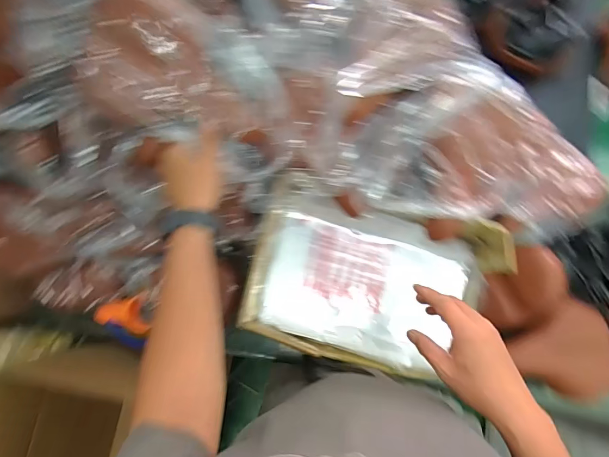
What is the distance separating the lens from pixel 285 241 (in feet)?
2.470

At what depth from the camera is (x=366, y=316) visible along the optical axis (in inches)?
29.67

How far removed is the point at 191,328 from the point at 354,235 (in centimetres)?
45.3

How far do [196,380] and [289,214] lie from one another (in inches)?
17.63

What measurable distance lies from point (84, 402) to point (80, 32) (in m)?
0.724

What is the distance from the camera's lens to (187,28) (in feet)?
1.469

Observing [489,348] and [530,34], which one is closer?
[489,348]

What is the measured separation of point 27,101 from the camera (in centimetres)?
45.2

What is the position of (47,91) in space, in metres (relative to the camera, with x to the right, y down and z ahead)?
(-0.339, -0.181, 0.470)

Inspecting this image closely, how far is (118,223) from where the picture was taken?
65.1 cm

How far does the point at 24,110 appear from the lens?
1.486 feet

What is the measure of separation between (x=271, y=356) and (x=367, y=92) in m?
0.605

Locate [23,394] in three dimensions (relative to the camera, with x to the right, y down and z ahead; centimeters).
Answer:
(-51.9, 30.7, 65.9)

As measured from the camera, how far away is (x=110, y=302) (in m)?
0.739

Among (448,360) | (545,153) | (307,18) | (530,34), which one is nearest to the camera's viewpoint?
(448,360)

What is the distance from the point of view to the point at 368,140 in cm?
54.4

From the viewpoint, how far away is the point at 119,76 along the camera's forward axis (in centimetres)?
46.2

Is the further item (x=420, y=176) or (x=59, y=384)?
(x=59, y=384)

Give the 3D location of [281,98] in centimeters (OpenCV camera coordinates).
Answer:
(-3.3, -18.4, 50.5)

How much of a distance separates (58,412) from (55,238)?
0.375 meters

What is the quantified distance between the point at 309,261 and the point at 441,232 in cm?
28.1

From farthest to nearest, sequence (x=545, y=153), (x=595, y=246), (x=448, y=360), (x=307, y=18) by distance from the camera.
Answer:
(x=595, y=246) > (x=545, y=153) > (x=307, y=18) > (x=448, y=360)

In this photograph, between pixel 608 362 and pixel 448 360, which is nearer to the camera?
pixel 448 360
